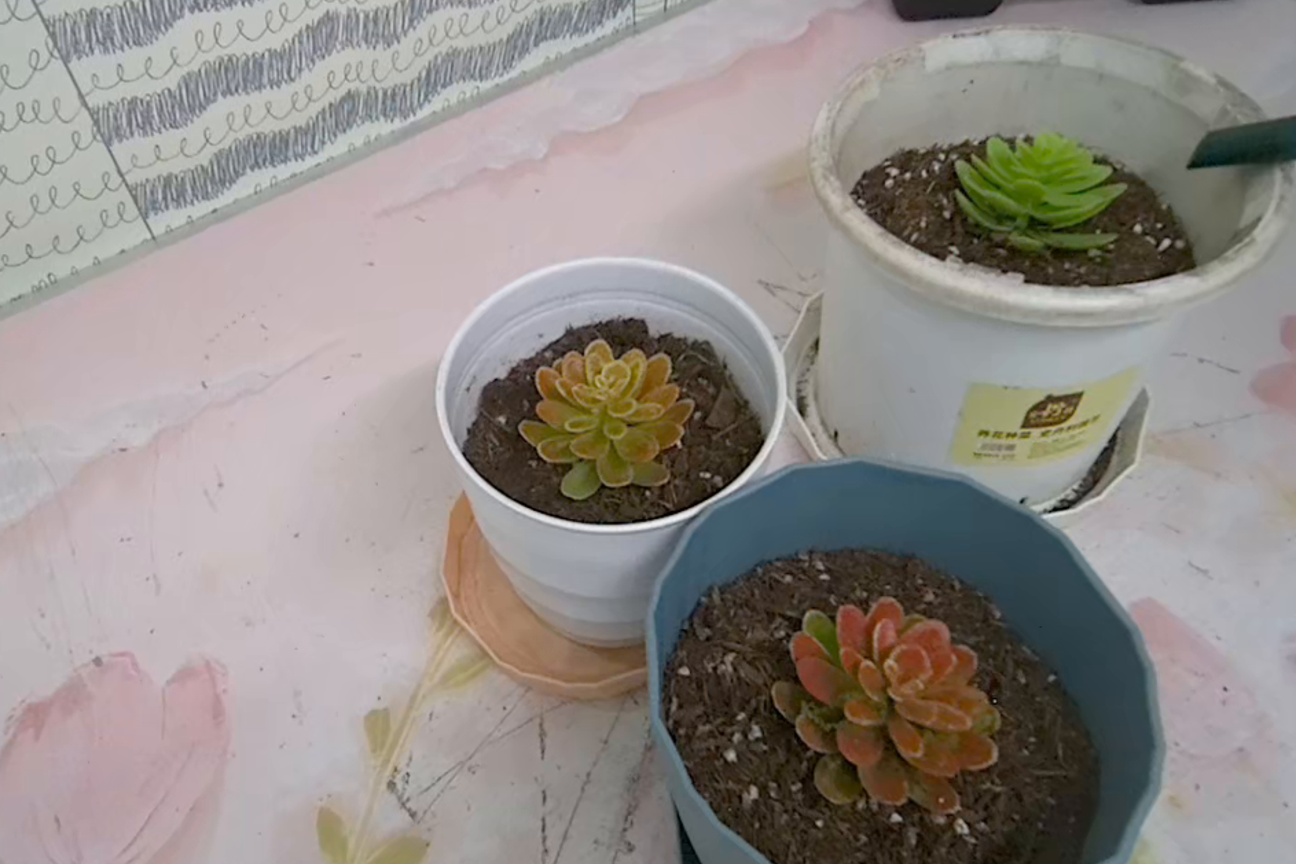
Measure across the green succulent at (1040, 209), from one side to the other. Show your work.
Actual size ≈ 4.5 cm
Opposite edges: (1037, 135), (1043, 250)
Apparent size = √((1043 - 1037)² + (250 - 135)²) = 115 px
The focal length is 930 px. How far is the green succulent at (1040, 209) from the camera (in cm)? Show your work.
Distance from the camera = focal length · actual size / apparent size = 930 · 4.5 / 115 = 36.4 cm
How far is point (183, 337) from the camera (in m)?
0.58
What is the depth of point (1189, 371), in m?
0.46
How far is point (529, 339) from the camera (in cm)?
39.2
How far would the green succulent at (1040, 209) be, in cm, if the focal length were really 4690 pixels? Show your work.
Distance from the camera = focal length · actual size / apparent size = 4690 · 4.5 / 115 = 183.5 cm
